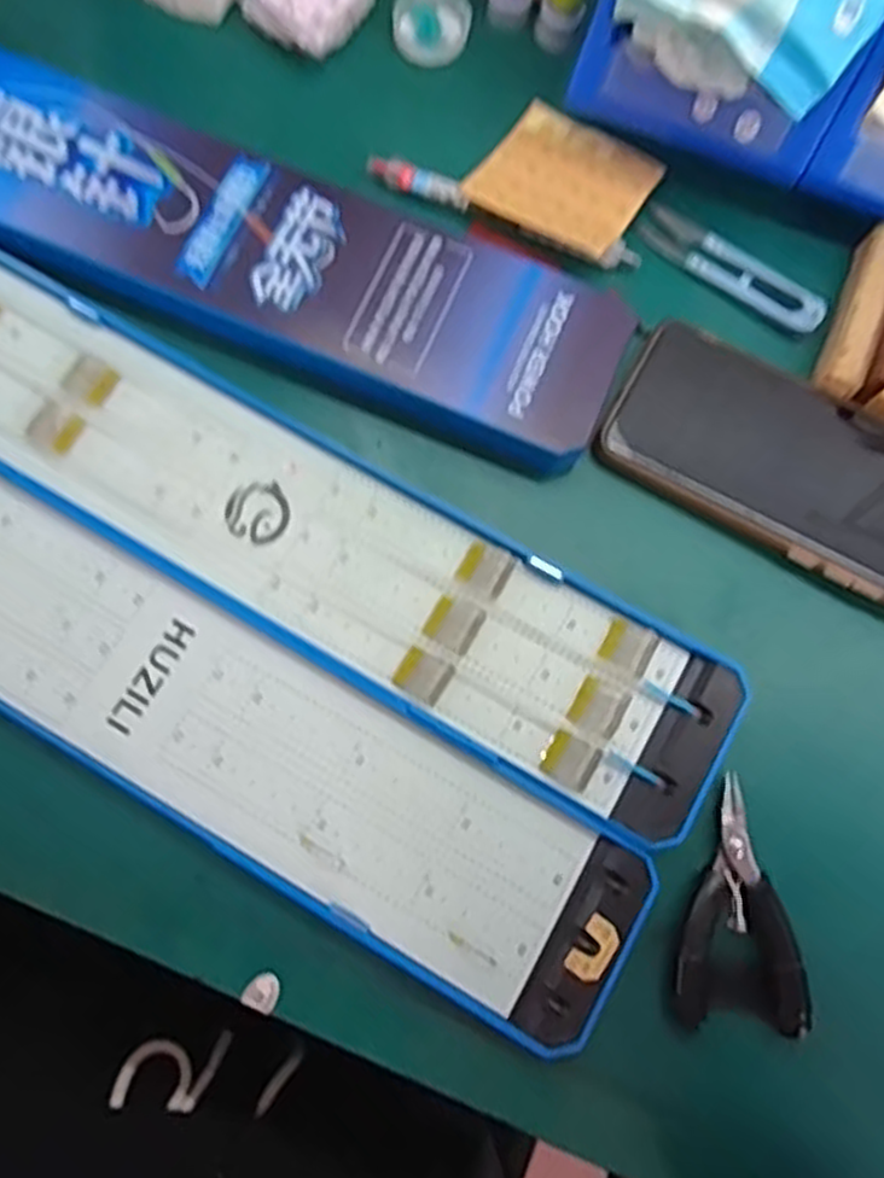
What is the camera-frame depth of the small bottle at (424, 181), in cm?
43.7
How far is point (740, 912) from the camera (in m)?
0.34
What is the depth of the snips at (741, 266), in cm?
43.1
